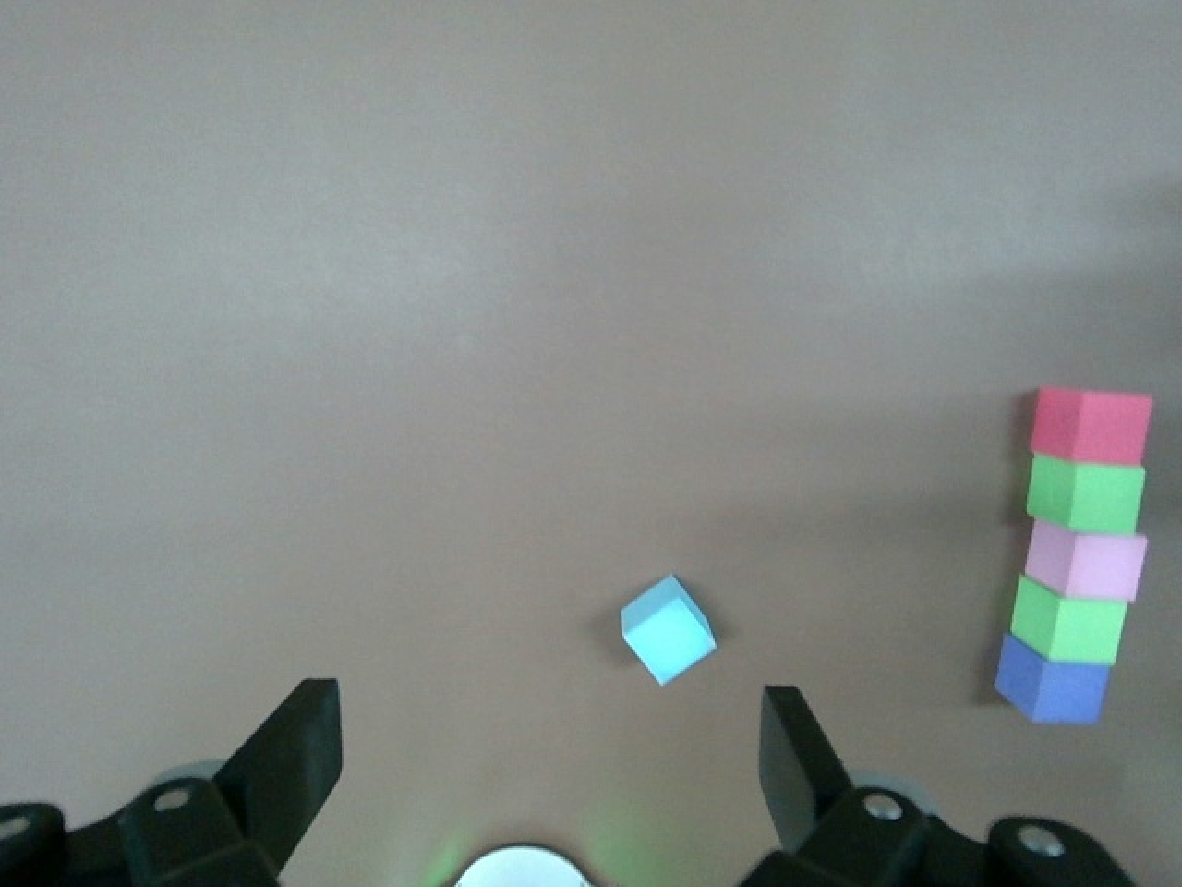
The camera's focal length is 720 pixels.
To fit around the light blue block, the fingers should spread 7cm.
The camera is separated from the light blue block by 62cm.
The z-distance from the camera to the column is 62cm.
